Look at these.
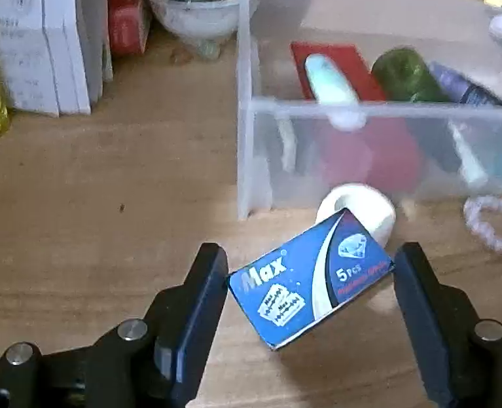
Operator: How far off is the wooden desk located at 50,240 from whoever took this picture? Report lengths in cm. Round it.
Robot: 21 centimeters
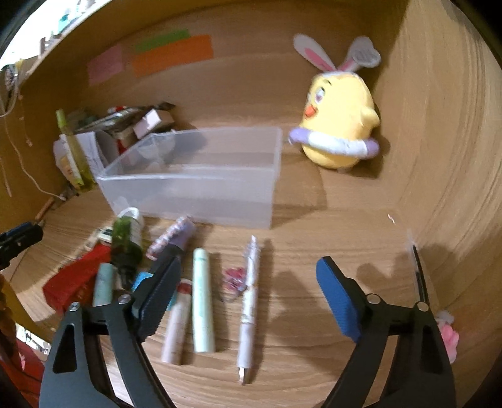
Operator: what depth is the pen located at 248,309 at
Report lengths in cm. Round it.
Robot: 15 centimeters
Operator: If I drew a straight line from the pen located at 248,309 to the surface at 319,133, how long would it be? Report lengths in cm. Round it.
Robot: 25 centimeters
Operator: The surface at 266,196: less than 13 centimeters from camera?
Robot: no
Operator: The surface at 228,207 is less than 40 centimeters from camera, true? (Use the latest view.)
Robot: yes
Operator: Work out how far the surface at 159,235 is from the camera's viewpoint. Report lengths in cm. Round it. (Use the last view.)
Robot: 24 centimeters
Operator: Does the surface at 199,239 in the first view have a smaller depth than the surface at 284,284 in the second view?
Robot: no
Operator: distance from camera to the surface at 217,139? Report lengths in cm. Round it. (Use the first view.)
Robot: 26 centimeters
